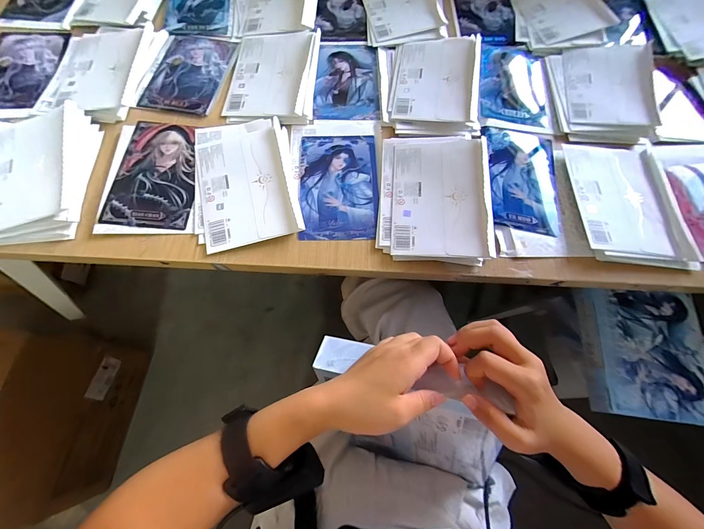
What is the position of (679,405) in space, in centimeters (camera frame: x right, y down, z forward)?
(51.9, 22.3, 49.2)

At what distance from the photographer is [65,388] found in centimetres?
71.1

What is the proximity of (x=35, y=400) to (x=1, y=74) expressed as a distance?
611 mm

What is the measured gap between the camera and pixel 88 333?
100.6 cm

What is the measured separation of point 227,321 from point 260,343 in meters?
0.133

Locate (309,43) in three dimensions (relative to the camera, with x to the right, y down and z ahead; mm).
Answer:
(-70, -364, 513)

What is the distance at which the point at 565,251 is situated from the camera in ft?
1.357

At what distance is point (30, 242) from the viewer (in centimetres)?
38.6

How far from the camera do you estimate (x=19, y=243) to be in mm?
386

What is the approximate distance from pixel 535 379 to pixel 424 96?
1.415 feet

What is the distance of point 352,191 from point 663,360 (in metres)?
0.582

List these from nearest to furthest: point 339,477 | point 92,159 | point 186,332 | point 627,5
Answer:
point 339,477 → point 92,159 → point 627,5 → point 186,332

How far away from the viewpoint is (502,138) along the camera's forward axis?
1.562ft

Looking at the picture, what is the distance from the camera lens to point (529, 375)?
25.1 cm

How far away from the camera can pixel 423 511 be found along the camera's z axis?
1.199 ft

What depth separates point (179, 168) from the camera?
0.436 m

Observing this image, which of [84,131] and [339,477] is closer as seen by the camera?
[339,477]

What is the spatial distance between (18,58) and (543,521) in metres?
1.135

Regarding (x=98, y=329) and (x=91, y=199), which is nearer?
(x=91, y=199)

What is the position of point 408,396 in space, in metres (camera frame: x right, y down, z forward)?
(0.047, 0.111, 0.261)

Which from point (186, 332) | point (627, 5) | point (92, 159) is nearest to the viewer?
point (92, 159)

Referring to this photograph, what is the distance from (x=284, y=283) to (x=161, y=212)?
0.690 m

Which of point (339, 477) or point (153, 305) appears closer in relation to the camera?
point (339, 477)
